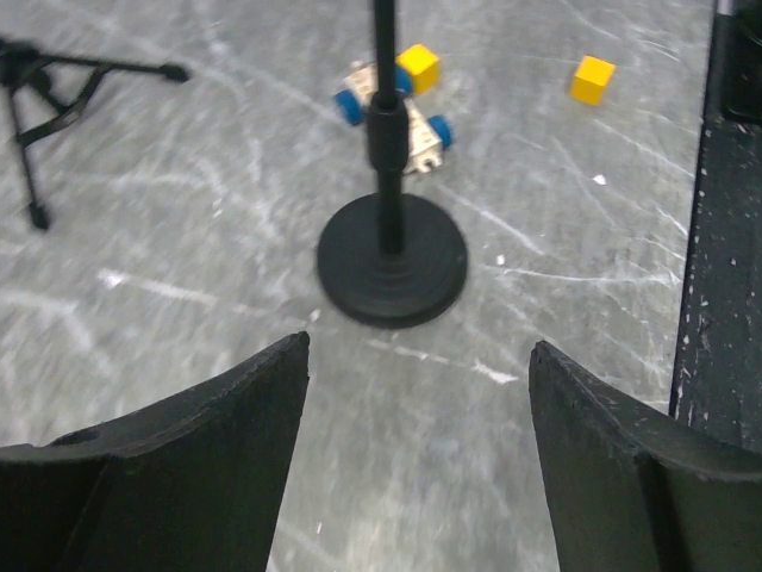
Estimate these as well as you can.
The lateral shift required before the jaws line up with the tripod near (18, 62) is 11.9 in to the left.
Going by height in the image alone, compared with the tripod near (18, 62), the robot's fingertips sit lower.
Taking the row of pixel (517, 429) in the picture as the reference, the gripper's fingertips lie above it.
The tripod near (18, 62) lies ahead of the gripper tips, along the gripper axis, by 10.8 in.
